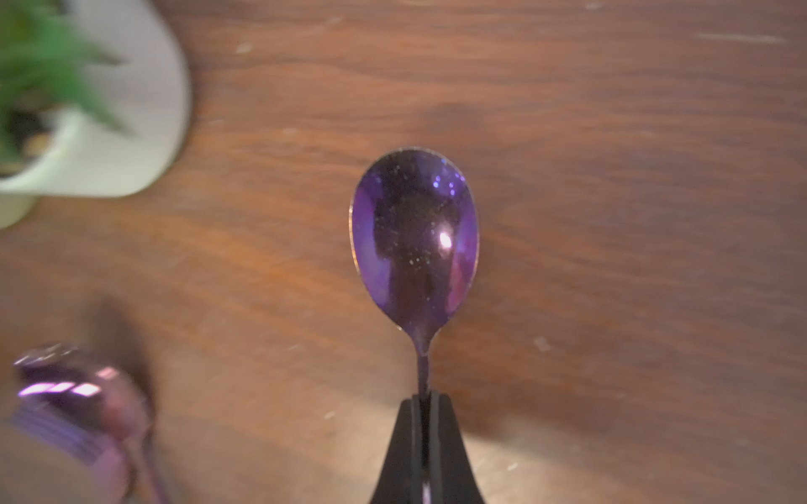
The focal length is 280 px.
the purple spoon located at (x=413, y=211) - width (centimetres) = 3
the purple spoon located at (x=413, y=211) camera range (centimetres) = 8
